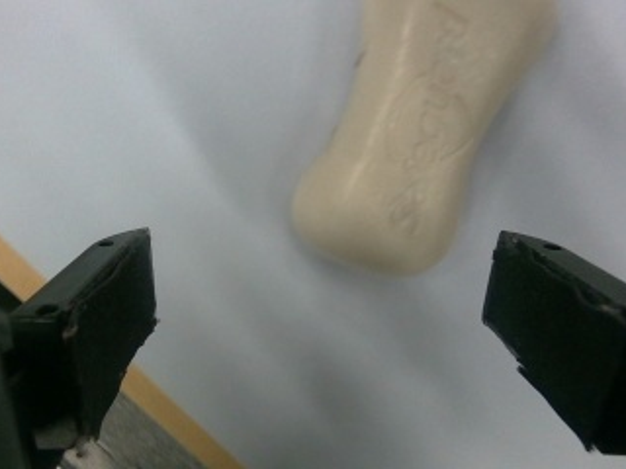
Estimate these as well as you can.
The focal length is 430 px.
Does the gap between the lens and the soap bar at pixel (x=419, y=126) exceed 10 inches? No.
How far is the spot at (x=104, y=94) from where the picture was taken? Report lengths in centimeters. 13.7
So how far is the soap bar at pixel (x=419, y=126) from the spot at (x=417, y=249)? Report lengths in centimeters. 3.5
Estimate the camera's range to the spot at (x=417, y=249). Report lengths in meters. 0.126
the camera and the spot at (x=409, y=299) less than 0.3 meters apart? Yes.
